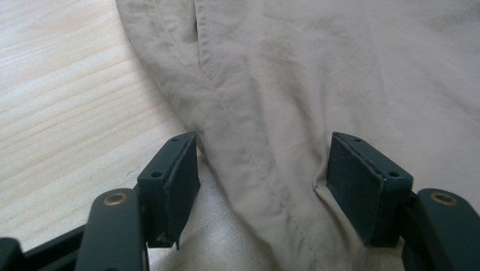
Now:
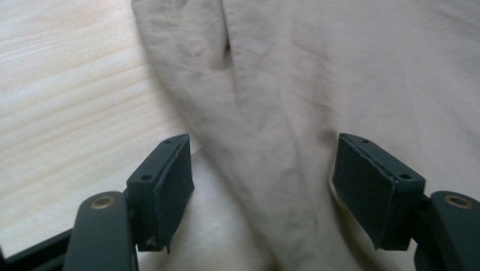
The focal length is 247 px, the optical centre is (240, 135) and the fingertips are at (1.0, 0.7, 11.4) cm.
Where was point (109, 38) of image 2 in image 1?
[95, 39]
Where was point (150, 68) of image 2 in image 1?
[134, 62]
